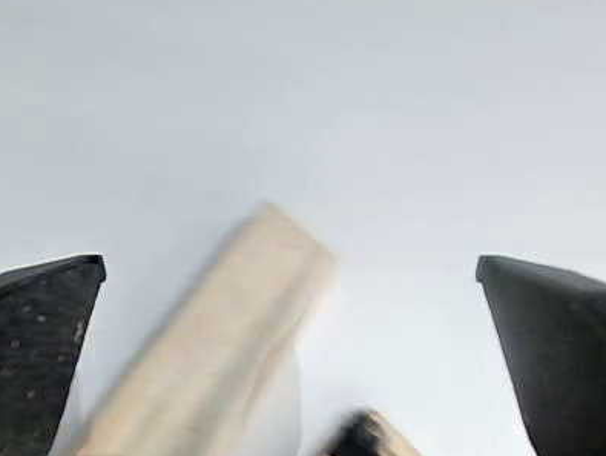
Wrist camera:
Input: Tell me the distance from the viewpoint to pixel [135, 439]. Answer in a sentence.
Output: It's about 12.1 centimeters away.
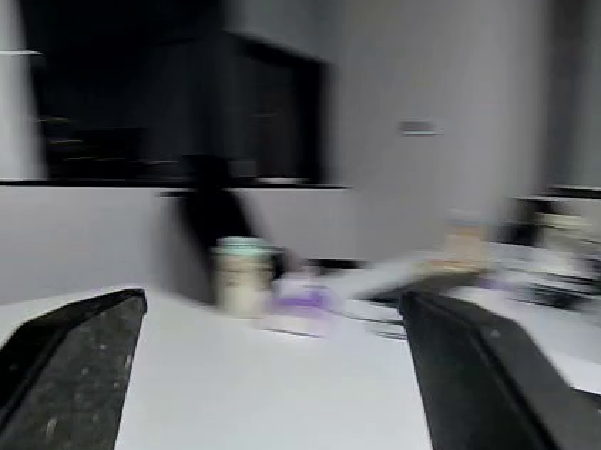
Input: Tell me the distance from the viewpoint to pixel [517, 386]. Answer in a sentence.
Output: It's about 5.8 centimeters away.
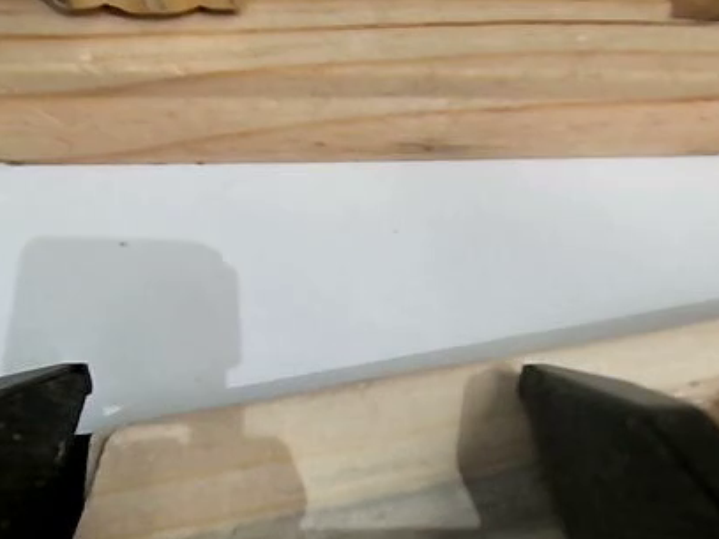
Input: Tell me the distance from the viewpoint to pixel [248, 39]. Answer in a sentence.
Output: It's about 12.6 centimeters away.
